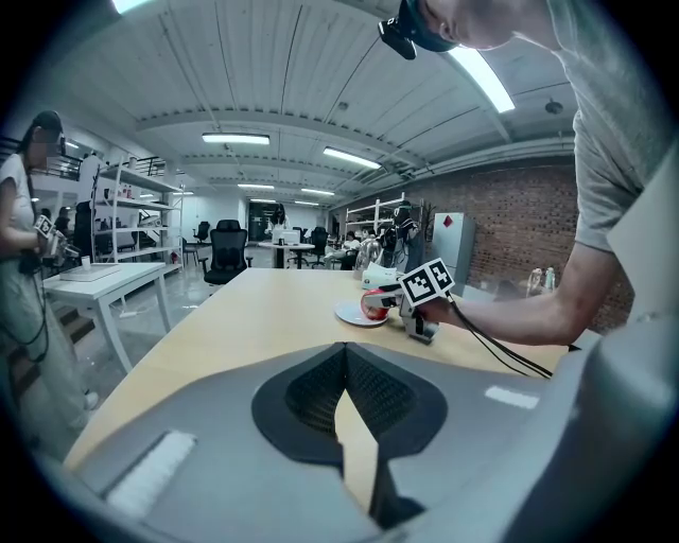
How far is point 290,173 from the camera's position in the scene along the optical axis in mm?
4225

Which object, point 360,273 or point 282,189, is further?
point 282,189

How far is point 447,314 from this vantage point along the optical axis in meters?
0.281

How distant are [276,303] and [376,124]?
9.712ft

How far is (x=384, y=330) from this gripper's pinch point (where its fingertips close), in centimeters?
30.3

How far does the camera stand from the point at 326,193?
16.557 feet

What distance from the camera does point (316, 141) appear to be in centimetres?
267.8

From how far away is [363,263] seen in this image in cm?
81.7

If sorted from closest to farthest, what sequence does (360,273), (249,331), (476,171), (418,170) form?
(249,331) < (360,273) < (476,171) < (418,170)

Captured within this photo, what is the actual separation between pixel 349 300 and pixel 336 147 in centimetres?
353.2

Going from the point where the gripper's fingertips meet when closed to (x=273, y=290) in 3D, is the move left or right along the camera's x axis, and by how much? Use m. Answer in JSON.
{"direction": "left", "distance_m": 0.262}

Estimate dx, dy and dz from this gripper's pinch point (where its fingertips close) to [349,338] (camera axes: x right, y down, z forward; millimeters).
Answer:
(9, 101, 225)

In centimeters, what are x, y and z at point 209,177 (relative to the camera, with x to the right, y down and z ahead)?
(-431.1, -297.4, 390.4)

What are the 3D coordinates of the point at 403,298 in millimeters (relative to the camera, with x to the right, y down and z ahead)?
(126, 61, 312)

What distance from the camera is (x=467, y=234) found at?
211.8cm

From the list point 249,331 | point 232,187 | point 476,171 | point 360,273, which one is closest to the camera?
point 249,331

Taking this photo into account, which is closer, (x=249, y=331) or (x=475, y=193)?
(x=249, y=331)

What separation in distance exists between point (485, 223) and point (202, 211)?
7.438 m

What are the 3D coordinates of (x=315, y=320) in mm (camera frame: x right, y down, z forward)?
(-68, 134, 396)

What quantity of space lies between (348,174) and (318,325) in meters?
4.784

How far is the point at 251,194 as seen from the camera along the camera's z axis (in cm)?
458.7

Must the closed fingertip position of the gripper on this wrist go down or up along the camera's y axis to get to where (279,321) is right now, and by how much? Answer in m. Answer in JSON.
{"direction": "down", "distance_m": 0.078}

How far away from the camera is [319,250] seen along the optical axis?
168.86 inches

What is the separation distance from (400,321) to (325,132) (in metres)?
2.914

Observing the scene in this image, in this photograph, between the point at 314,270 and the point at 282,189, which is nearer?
the point at 314,270

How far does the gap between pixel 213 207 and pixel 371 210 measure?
5157 millimetres

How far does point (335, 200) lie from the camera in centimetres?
537.5
